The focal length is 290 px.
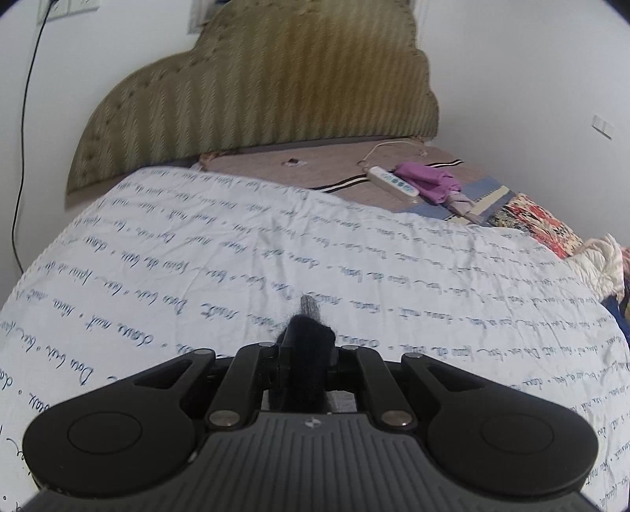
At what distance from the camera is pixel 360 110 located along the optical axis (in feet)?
3.885

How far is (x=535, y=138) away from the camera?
55.04 inches

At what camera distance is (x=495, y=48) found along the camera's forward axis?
127.7cm

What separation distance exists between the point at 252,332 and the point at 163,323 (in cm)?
11.0

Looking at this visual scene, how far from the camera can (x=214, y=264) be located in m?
0.422

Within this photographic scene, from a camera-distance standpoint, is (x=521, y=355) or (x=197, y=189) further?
(x=197, y=189)

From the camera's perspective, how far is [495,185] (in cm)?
133.6

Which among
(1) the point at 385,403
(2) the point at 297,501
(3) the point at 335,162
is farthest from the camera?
(3) the point at 335,162

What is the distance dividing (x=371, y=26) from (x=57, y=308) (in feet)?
4.451

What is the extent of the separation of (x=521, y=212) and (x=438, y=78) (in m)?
1.144

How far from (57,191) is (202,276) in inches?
22.56

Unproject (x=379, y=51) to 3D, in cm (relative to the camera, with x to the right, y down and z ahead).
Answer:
(31.4, -96.0, 101.9)

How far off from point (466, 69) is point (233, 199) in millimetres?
2026

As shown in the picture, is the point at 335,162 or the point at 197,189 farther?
the point at 335,162

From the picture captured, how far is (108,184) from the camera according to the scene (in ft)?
2.150

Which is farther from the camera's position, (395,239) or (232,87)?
(232,87)

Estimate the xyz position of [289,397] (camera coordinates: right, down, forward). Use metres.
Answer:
(-0.006, 0.045, 0.099)

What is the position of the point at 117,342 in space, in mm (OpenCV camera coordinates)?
(-219, 83, 286)

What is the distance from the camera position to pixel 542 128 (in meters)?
1.333

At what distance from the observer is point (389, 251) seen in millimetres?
531

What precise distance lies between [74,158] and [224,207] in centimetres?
45.6

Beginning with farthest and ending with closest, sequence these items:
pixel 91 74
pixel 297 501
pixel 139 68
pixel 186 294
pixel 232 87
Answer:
pixel 232 87, pixel 139 68, pixel 91 74, pixel 186 294, pixel 297 501

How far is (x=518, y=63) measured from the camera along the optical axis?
48.26 inches
